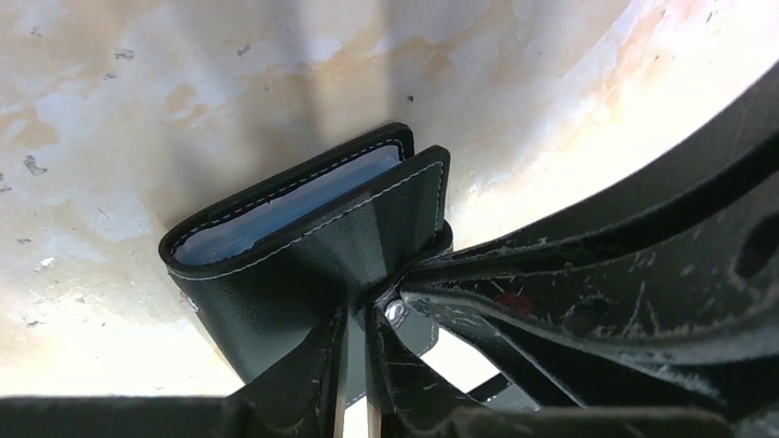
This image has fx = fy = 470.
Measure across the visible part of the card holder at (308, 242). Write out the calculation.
Actual span ≈ 7.8 cm
Opposite edges: (213, 338), (445, 222)
Span in pixels = √((445 − 213)² + (338 − 222)²) = 259 px
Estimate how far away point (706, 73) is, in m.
0.186
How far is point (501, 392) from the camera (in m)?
0.349
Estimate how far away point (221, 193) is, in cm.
11.5
